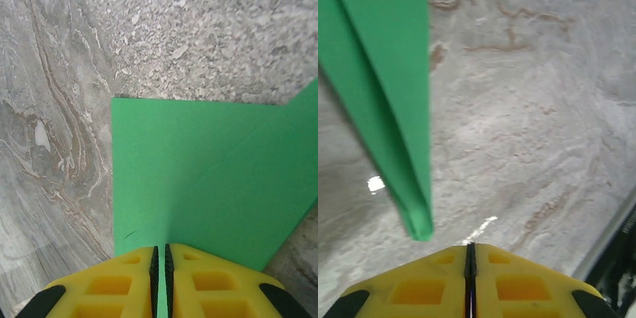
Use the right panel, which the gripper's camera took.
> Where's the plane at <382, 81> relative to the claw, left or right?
Left
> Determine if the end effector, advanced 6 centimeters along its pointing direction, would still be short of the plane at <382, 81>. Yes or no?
No
